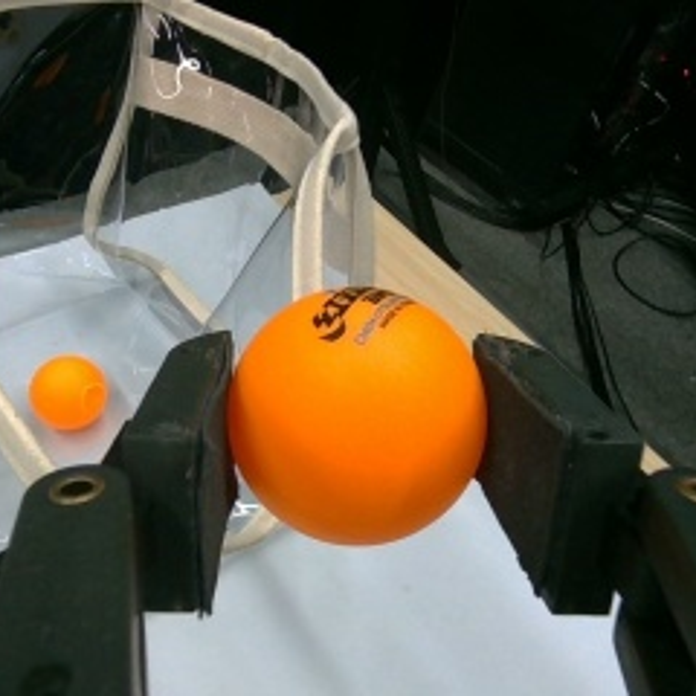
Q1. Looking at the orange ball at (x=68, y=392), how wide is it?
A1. 38 millimeters

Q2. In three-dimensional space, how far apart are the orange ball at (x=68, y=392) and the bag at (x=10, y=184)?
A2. 113 millimeters

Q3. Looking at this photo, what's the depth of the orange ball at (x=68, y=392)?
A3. 328 millimeters

